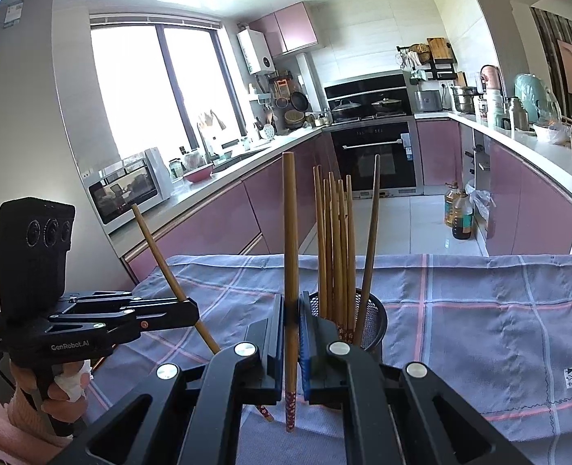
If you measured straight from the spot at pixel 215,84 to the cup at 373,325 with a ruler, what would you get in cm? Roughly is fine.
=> 247
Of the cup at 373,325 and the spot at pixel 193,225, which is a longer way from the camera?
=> spot at pixel 193,225
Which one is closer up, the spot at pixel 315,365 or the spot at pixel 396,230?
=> spot at pixel 315,365
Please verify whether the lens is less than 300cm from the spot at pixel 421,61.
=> yep
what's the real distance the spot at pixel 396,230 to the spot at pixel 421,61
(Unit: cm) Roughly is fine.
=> 185
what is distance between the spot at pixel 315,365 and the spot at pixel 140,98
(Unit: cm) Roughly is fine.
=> 189
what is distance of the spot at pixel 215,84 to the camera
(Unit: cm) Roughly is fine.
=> 202
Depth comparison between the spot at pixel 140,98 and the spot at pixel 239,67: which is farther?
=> spot at pixel 239,67
